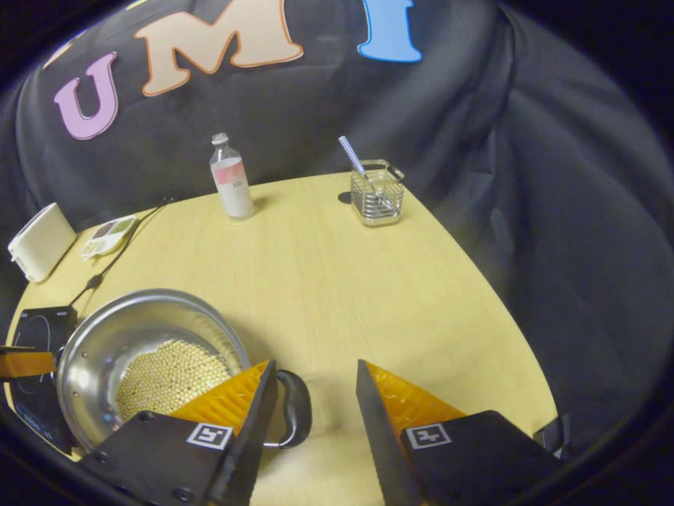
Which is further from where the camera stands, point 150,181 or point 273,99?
point 150,181

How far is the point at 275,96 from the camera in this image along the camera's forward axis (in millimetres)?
451

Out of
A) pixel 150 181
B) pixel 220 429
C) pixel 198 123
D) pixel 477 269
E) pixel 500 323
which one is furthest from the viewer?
pixel 150 181

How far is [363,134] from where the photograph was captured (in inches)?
22.02

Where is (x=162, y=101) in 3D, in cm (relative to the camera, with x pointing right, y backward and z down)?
(-39.9, -37.1, -41.9)

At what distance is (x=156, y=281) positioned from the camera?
34.8 cm

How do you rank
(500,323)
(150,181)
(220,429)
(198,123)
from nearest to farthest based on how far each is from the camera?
(220,429) → (500,323) → (198,123) → (150,181)

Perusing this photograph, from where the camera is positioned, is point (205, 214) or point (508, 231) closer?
point (205, 214)

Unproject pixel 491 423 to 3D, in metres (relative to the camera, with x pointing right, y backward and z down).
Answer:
(0.060, -0.058, 0.071)

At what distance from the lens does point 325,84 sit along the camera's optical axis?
0.450 meters

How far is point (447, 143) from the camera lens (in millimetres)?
587

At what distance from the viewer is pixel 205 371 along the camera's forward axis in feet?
0.740

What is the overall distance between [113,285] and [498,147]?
1.047m

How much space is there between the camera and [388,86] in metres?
0.467

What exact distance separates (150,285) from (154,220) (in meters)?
0.276

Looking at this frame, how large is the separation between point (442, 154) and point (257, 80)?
0.526 meters

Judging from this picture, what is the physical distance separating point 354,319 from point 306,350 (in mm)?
71

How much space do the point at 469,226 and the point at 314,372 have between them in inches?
28.59

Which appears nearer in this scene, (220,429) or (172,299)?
(220,429)

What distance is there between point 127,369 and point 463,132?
0.926 meters

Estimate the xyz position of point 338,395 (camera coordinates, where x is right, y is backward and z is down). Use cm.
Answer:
(0.4, -21.2, 16.1)

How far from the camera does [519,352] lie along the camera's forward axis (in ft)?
0.736

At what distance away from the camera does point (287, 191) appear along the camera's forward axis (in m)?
0.567
